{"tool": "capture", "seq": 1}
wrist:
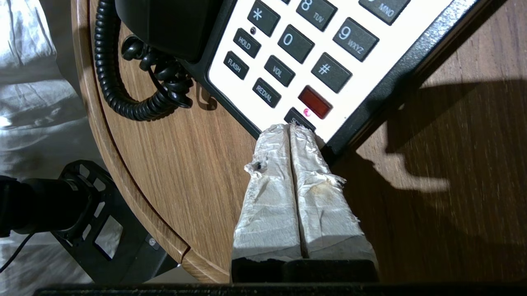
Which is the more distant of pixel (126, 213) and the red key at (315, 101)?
pixel (126, 213)

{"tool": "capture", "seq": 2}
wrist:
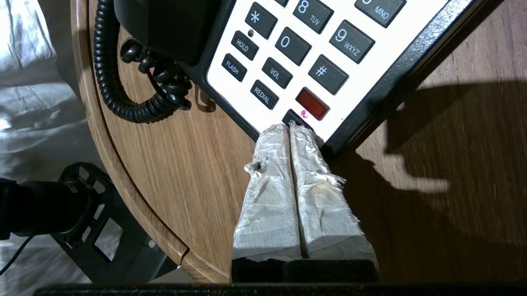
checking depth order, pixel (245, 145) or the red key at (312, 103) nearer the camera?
red key at (312, 103)

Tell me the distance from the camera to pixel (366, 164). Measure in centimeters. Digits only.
14.3

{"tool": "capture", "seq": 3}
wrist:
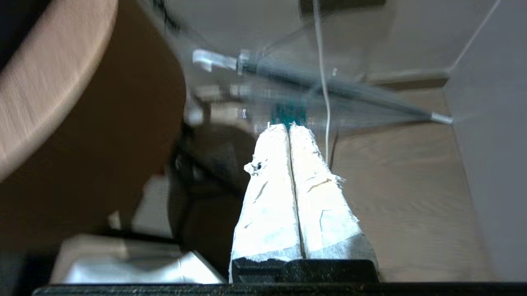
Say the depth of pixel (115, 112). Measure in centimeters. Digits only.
26.1

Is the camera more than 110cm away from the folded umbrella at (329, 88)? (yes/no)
no

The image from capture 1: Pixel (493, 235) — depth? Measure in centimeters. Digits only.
12.1

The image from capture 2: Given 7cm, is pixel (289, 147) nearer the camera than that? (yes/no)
no

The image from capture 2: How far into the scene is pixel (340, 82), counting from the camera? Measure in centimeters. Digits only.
10.5

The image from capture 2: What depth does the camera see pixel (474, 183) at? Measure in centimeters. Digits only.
12.1

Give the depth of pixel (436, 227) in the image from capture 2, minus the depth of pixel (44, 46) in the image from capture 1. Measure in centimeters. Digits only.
-23.8

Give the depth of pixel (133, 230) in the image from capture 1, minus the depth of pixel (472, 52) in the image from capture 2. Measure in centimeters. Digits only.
33.1

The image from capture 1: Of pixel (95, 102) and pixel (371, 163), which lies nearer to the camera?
pixel (371, 163)

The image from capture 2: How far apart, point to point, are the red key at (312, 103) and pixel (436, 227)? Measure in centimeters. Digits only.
9.0

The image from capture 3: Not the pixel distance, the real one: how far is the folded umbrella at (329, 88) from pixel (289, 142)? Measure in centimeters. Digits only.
64.3

